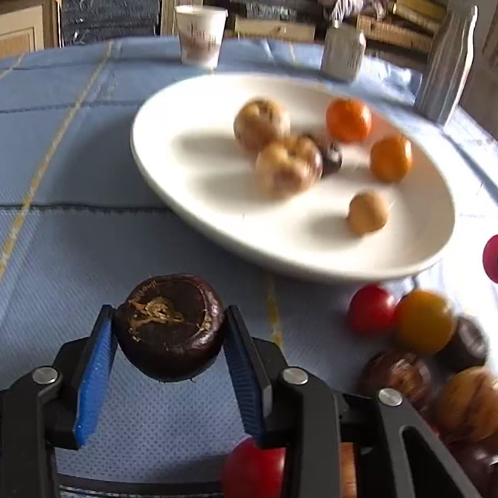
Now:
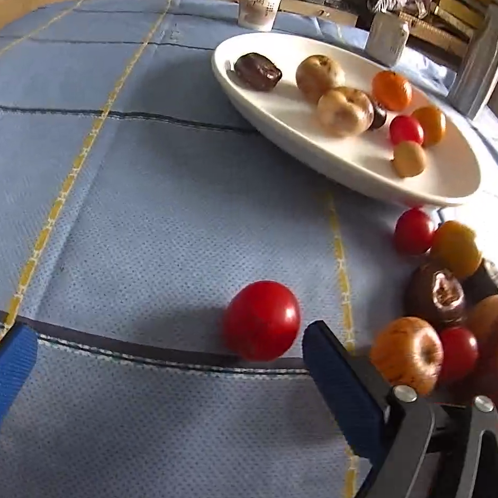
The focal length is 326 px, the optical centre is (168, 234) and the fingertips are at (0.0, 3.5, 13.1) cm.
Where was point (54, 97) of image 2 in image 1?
out of view
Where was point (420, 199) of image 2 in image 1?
[372, 278]
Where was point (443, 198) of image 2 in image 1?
[405, 271]
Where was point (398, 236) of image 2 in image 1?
[351, 320]
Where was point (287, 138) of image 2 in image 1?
[207, 230]
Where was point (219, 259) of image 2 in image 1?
[136, 381]
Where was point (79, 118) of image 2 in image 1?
[1, 215]
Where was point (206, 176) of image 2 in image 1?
[125, 279]
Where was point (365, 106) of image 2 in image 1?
[311, 159]
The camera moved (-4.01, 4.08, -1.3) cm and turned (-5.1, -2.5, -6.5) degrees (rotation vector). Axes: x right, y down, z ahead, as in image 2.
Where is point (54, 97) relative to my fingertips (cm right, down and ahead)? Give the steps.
Match in image 1: out of view, so can't triangulate
Depth by eye ≈ 24.4 cm
Right of the camera ≈ -9.6 cm
Down from the camera ≈ -11.5 cm
From the fingertips = (right, down, depth) - fingertips = (-9.6, -11.5, 24.4) - (0.0, 3.5, 13.1) = (-9.6, -15.0, 11.3) cm
Would closing now pinch that exact spot? no
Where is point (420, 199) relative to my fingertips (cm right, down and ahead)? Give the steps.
Match in image 1: (372, 278)
Lens distortion: too large to triangulate
Depth by eye ≈ 14.2 cm
Right of the camera ≈ 14.2 cm
Down from the camera ≈ -2.0 cm
From the fingertips = (right, down, depth) - fingertips = (14.2, -2.0, 14.2) - (0.0, 3.5, 13.1) = (14.2, -5.5, 1.1) cm
Would closing now pinch that exact spot? no
